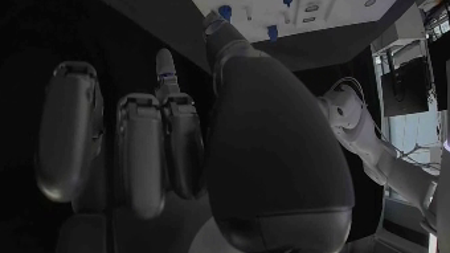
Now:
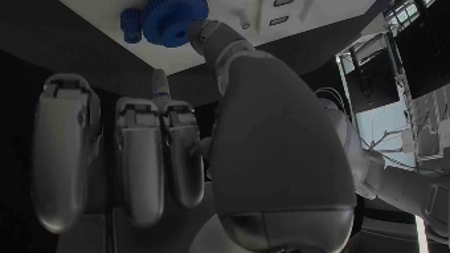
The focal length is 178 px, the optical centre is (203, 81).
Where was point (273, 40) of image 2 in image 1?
[304, 32]
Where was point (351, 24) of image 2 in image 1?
[372, 27]
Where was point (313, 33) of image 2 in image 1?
[337, 30]
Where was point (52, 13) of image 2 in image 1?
[177, 1]
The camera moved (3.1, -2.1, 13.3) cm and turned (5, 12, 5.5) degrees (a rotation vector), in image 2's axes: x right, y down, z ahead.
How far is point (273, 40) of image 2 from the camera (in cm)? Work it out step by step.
Match in image 1: (304, 32)
Lens distortion: too large to triangulate
Depth ~ 27.8 cm
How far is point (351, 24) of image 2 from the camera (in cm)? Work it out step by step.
Match in image 1: (372, 27)
Lens distortion: too large to triangulate
Depth ~ 28.2 cm
